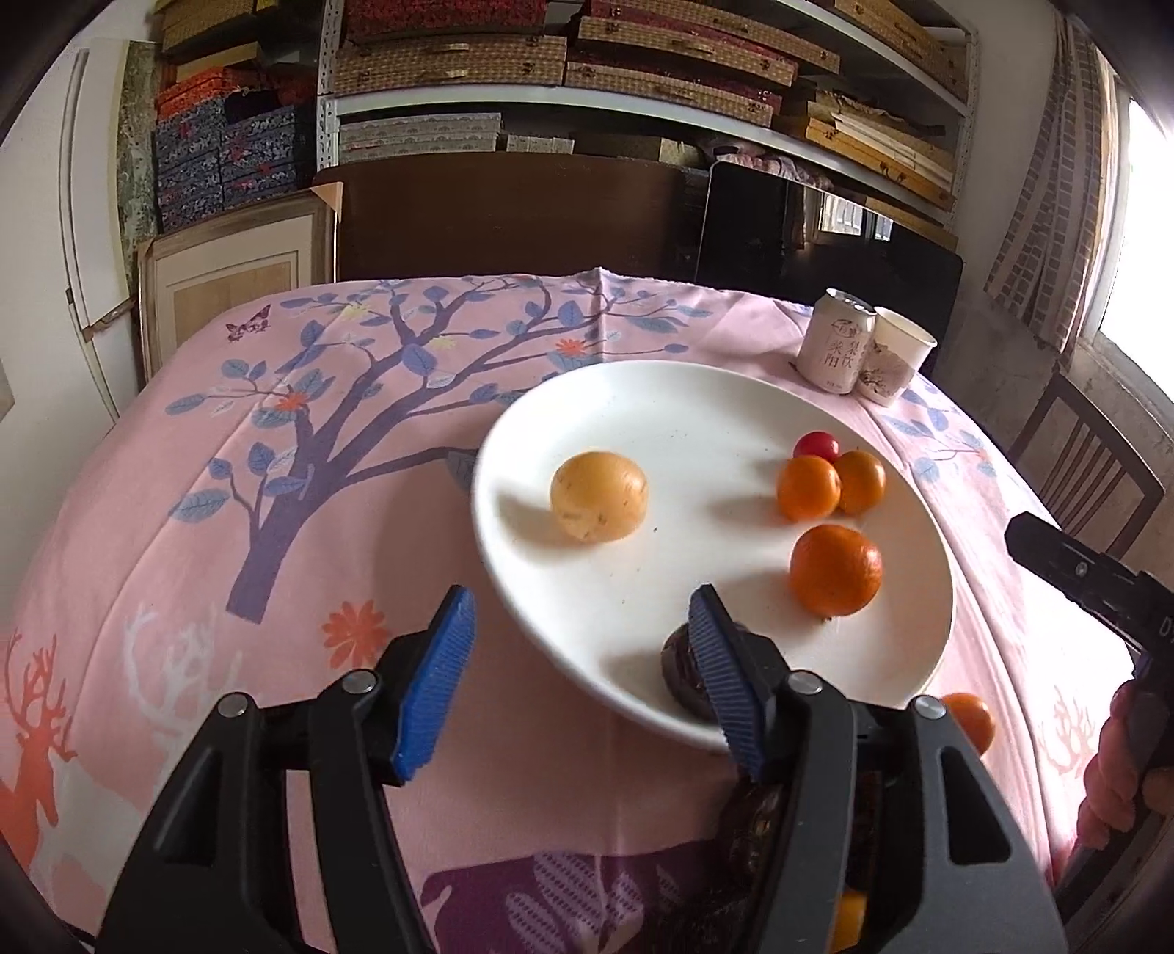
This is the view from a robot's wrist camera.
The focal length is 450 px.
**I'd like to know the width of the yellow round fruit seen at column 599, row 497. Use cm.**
4.4

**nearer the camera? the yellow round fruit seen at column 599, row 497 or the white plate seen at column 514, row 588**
white plate

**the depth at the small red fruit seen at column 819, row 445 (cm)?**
25.3

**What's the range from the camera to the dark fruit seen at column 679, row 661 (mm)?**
141

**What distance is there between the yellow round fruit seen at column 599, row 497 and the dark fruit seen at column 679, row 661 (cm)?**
7.6

